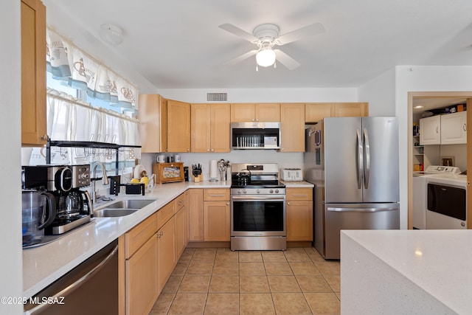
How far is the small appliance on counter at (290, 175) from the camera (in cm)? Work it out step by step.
Endpoints: (280, 174), (302, 174)
Actual size: about 36.6 cm
Apparent size = 302 - 280 = 22 px
Focal length: about 220 px
Depth = focal length * actual size / apparent size = 220 * 36.6 / 22 = 366.0 cm
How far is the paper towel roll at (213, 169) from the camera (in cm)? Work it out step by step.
Endpoints: (213, 159), (213, 179)
Actual size: about 33.7 cm
Apparent size = 179 - 159 = 20 px
Depth = focal length * actual size / apparent size = 220 * 33.7 / 20 = 370.7 cm
